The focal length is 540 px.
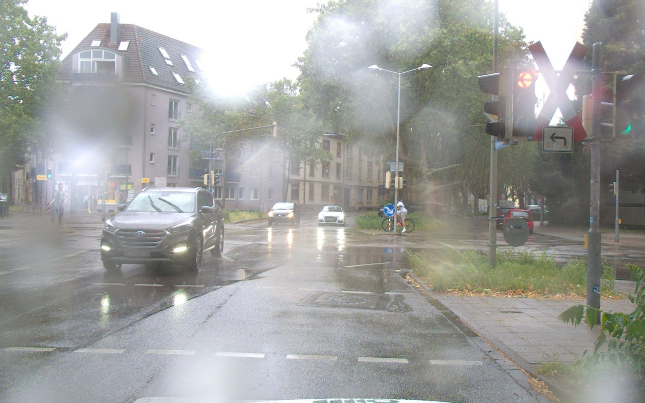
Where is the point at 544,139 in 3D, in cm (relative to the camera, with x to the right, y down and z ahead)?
(278, -72, 697)

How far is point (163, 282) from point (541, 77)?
7569 millimetres

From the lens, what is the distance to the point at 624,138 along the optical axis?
701 centimetres

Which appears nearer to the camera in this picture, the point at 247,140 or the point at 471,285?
the point at 471,285

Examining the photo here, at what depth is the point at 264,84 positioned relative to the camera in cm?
5779

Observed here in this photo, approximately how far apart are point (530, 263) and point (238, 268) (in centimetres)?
624

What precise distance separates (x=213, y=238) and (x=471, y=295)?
655 cm

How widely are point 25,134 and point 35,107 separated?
155 inches

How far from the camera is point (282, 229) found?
34.9 meters

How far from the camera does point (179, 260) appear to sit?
35.1 feet

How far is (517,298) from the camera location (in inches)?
342

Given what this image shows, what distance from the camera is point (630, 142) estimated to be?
6861mm

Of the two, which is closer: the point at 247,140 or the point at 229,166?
the point at 247,140

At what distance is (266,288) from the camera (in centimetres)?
902

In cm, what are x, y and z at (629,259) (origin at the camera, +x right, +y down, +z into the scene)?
(387, 74, 695)

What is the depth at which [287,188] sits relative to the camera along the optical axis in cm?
6738

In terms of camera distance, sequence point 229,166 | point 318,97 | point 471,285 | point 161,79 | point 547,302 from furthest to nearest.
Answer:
point 229,166 → point 161,79 → point 318,97 → point 471,285 → point 547,302

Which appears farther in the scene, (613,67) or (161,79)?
(161,79)

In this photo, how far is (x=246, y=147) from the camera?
66.2 metres

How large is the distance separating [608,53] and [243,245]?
11951 millimetres

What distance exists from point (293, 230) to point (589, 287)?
20.0 metres

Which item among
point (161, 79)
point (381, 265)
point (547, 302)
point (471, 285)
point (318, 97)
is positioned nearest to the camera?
point (547, 302)

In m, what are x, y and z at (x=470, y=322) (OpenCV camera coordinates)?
(1.83, 1.53, 7.00)
